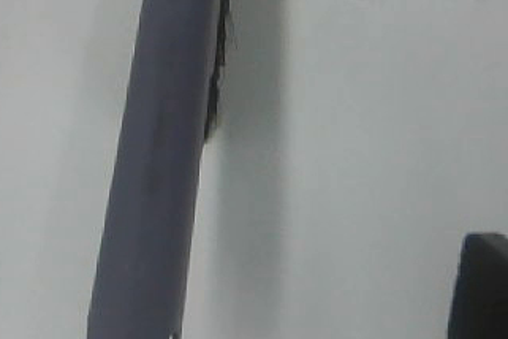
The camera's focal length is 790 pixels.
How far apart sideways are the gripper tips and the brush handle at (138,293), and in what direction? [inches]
left 0.7 in

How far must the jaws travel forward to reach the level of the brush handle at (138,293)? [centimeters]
9.5 cm

